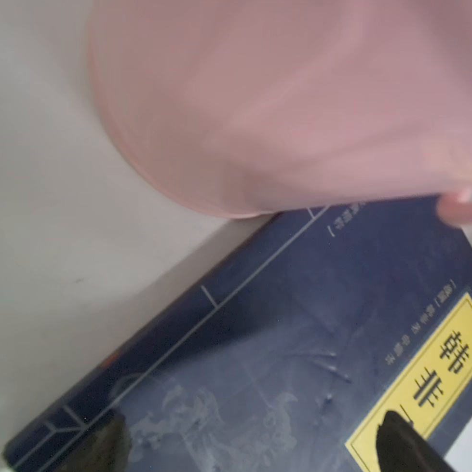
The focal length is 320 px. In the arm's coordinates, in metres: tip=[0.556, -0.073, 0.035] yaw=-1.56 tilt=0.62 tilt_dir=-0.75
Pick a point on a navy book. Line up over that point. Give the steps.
Navy book: at (353, 318)
Where the gripper would land: (231, 398)
Error right in the image ≈ 0.054 m
Error up in the image ≈ 0.020 m
Image right, in the arm's axes = (cos(yaw), sin(yaw)) = (cos(-1.56), sin(-1.56)) = (0.011, -1.000)
Image up, in the arm's axes = (-sin(yaw), cos(yaw)) = (1.000, 0.011)
Move = error right × image right + error up × image up = 0.054 × (0.011, -1.000) + 0.020 × (1.000, 0.011) = (0.021, -0.054) m
Goal = tip + move = (0.556, -0.073) + (0.021, -0.054) = (0.577, -0.127) m
Length of the move = √(0.021² + (-0.054)²) = 0.058 m
Lined up to begin with (within 0.02 m)? 0.058 ≥ 0.02, so no
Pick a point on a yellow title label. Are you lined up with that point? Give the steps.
Yellow title label: at (462, 343)
Where the gripper would land: (231, 398)
Error right in the image ≈ 0.116 m
Error up in the image ≈ 0.004 m
Image right, in the arm's axes = (cos(yaw), sin(yaw)) = (cos(-1.56), sin(-1.56)) = (0.011, -1.000)
Image up, in the arm's axes = (-sin(yaw), cos(yaw)) = (1.000, 0.011)
Move = error right × image right + error up × image up = 0.116 × (0.011, -1.000) + 0.004 × (1.000, 0.011) = (0.005, -0.116) m
Goal = tip + move = (0.556, -0.073) + (0.005, -0.116) = (0.561, -0.189) m
Length of the move = √(0.005² + (-0.116)²) = 0.116 m
Lined up (within 0.02 m)? 0.116 ≥ 0.02, so no
